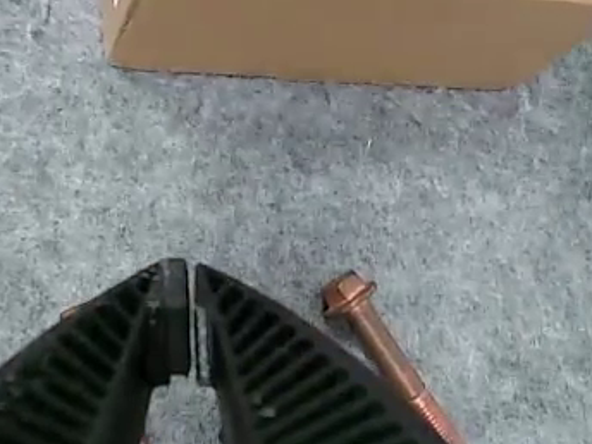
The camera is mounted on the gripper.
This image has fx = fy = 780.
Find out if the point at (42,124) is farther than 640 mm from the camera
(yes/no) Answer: no
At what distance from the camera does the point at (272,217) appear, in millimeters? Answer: 281
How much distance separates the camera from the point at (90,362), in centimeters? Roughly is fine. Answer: 11
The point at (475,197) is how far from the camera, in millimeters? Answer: 319
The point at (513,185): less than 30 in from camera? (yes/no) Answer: yes
